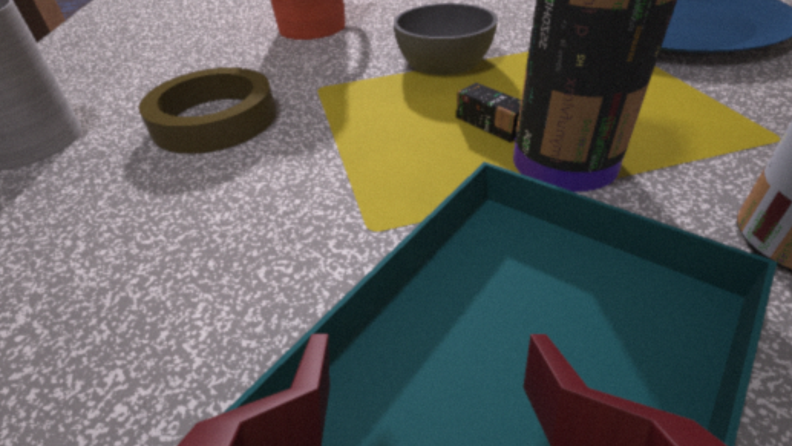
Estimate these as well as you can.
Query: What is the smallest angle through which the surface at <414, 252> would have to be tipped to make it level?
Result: Roughly 90 degrees
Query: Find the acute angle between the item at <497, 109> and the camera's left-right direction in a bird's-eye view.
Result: Roughly 49 degrees
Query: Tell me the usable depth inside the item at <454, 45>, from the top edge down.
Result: Roughly 3 cm
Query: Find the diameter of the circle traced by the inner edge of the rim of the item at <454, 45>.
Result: Roughly 9 cm
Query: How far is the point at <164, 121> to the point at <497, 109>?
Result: Roughly 24 cm
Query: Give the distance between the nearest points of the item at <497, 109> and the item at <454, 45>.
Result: Roughly 6 cm
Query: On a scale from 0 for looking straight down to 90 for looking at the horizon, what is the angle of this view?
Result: Roughly 49 degrees
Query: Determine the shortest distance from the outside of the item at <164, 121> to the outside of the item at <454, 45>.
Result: Roughly 12 cm
